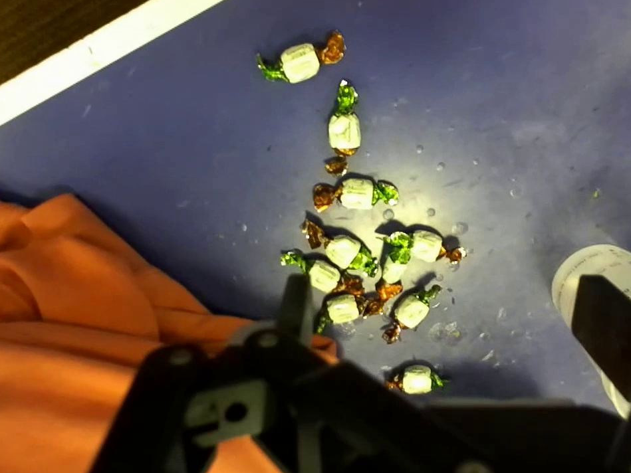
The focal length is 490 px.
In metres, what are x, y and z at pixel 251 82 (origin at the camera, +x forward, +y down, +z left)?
(0.314, -0.098, 0.040)

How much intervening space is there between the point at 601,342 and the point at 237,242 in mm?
257

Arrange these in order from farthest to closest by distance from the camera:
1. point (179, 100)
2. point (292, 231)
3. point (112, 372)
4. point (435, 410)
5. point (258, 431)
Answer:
point (292, 231), point (179, 100), point (112, 372), point (258, 431), point (435, 410)

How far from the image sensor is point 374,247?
13.79 inches

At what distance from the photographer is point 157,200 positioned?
1.120 ft

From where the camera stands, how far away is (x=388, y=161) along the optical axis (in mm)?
330

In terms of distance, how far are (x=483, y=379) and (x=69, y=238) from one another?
31.7 cm

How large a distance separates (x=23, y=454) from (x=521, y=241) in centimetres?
32.4

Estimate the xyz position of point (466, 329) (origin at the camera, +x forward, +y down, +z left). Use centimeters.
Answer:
(37.3, 7.3, -11.8)

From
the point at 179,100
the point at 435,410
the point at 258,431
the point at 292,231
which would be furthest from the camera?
the point at 292,231

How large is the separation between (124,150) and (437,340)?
26.5cm

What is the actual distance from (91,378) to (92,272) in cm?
6.8

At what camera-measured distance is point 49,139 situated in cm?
32.8

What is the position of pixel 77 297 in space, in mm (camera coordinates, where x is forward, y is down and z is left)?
(293, 35, 137)

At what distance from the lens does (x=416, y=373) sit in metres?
0.377

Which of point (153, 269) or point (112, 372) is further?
point (153, 269)

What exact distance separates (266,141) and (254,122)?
1.4cm

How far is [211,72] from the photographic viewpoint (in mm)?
313

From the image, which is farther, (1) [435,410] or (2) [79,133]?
(2) [79,133]

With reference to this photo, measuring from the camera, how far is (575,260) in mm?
347

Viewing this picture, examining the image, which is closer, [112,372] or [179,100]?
[112,372]

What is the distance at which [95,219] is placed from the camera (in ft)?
1.080

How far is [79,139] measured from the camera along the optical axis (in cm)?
32.8
